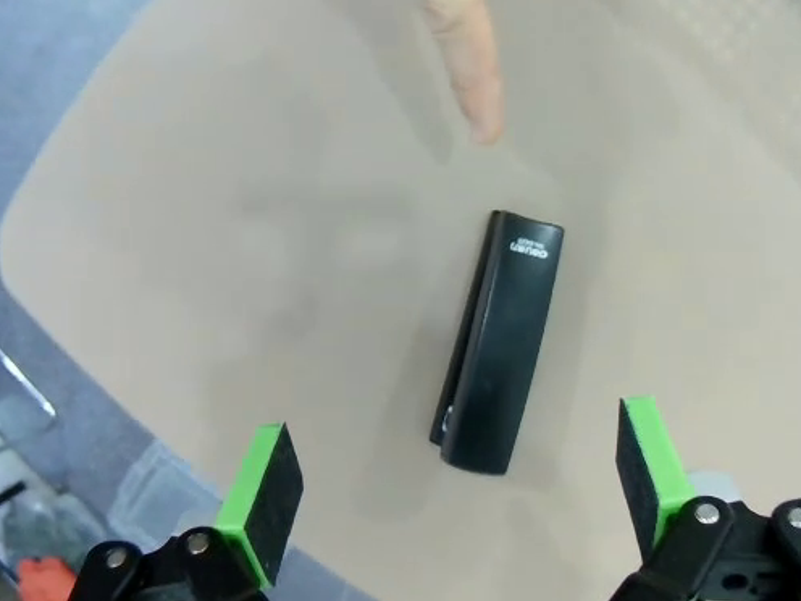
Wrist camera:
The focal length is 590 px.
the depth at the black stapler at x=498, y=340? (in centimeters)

Seen from the camera, the black stapler at x=498, y=340 lies at a depth of 23.7cm.

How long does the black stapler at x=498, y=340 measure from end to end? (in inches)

The real-world length of the black stapler at x=498, y=340 comes to approximately 4.3in.

